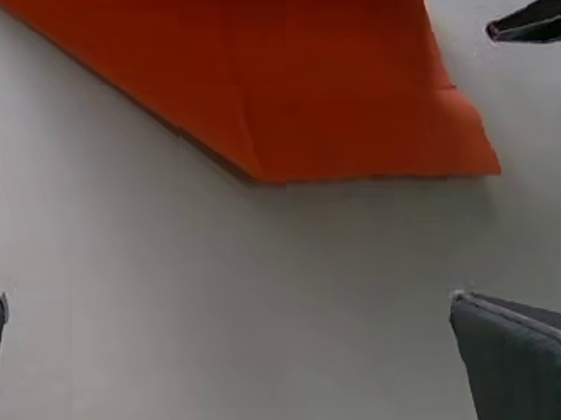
[request] Ranking point (143, 362) and point (62, 52) by distance from the camera, which comes out farther? Tell me briefly.
[reply] Point (62, 52) is farther.
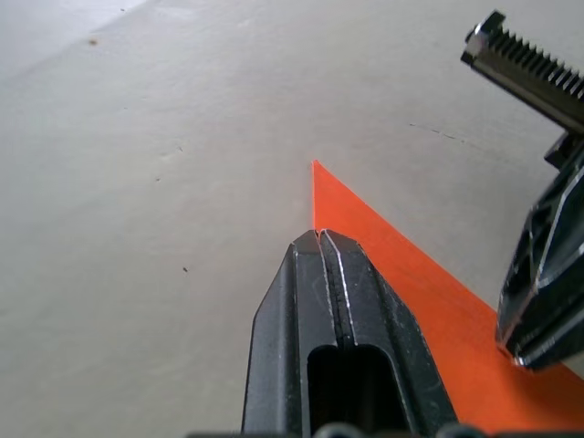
[request] Ranking point (436, 132) and point (207, 383) by distance from the camera, which comes out farther? Tell me briefly.
[reply] Point (436, 132) is farther.
